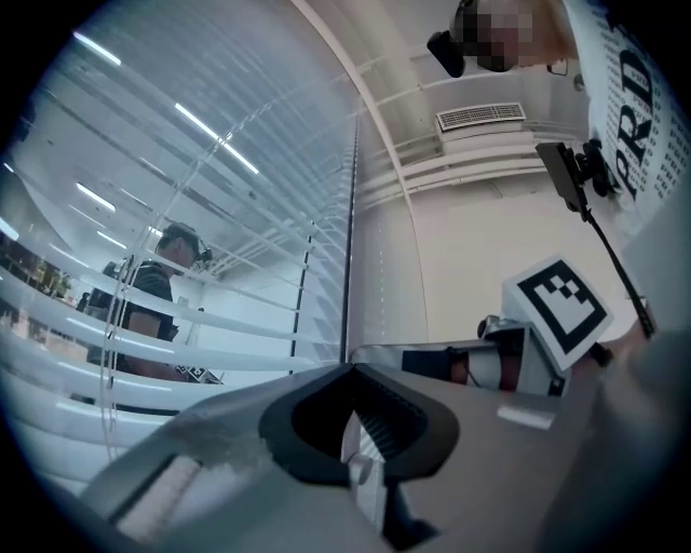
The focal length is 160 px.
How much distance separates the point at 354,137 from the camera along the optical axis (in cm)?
29.8

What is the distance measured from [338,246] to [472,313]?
4.719 feet

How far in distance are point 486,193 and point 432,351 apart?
6.851 feet

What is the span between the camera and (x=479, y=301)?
112.6cm

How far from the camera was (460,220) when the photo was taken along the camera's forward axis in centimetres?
138.1

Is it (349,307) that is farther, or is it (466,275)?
(466,275)

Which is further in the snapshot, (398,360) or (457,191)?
(457,191)

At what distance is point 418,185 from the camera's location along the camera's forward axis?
4.343 feet

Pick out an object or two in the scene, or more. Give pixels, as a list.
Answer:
- ceiling vent (482,117)

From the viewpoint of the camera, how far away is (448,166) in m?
1.197

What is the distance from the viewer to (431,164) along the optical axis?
3.772ft

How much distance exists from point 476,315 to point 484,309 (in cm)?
8.5

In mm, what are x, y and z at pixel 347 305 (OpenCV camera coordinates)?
(0, 27, 157)

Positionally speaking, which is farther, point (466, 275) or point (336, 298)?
point (466, 275)

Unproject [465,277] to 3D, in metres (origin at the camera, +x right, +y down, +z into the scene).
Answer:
(1.027, -0.008, 1.236)

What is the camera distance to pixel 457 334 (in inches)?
44.99

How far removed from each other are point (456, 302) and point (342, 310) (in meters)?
1.416

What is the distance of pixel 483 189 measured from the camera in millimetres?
1325
